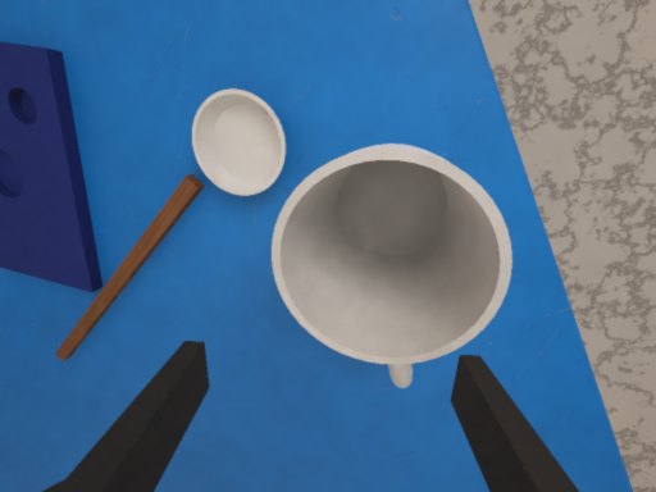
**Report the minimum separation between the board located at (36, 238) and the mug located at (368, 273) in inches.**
8 inches

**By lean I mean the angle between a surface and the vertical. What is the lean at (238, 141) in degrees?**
90°

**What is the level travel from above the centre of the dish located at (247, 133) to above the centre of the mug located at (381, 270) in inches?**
4 inches

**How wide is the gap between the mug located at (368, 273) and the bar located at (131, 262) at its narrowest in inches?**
4 inches

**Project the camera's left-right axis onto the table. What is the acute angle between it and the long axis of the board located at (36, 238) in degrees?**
82°

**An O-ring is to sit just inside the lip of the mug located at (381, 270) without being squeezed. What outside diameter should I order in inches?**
3 inches

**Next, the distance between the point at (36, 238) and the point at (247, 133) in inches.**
9 inches

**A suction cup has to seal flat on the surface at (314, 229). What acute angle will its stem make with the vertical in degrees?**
88°

